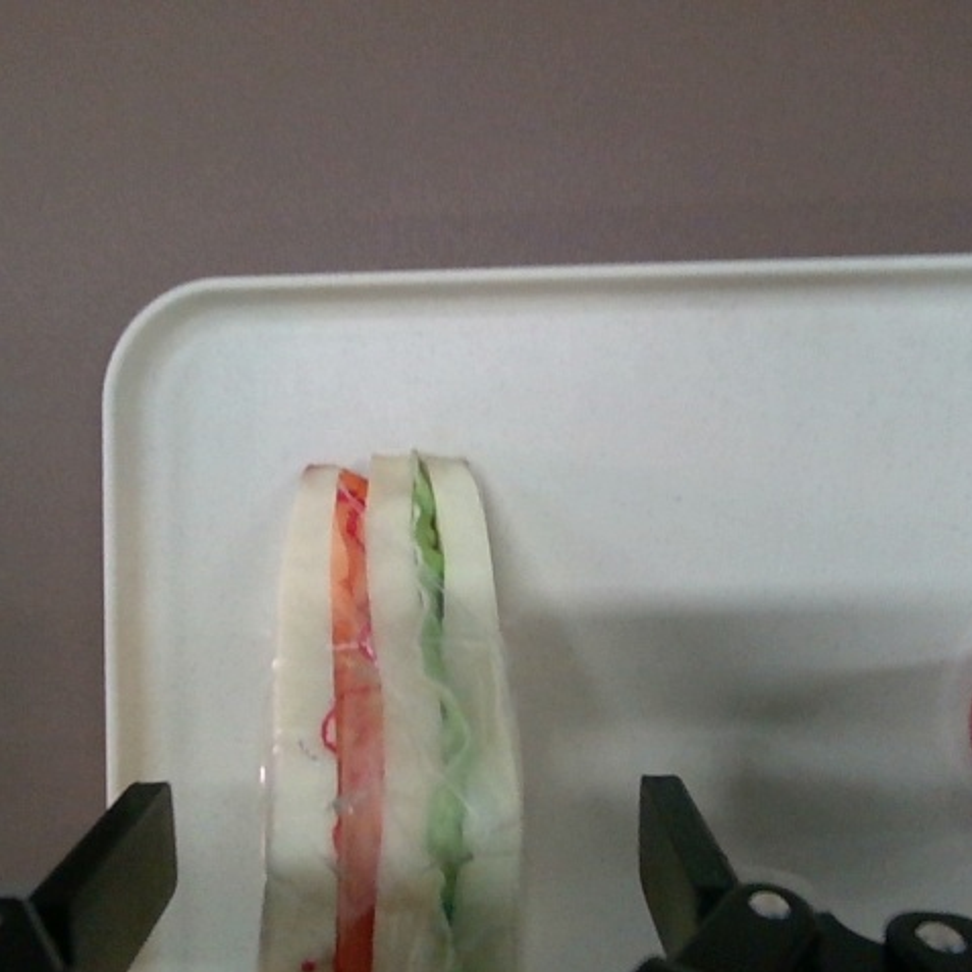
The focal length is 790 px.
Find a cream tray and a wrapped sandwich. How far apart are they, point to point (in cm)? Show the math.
Cream tray: pixel (781, 449), depth ≈ 20.8 cm
Wrapped sandwich: pixel (394, 714), depth ≈ 15.3 cm
Gap across the image ≈ 11.2 cm
Depth gap = 20.8 - 15.3 = 5.5 cm
Straight-line distance = √(gap across the image² + depth gap²) = √(11.2² + 5.5²) = 12.5 cm
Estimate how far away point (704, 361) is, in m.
0.210
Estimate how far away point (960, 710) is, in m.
0.203
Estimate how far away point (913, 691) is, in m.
0.204
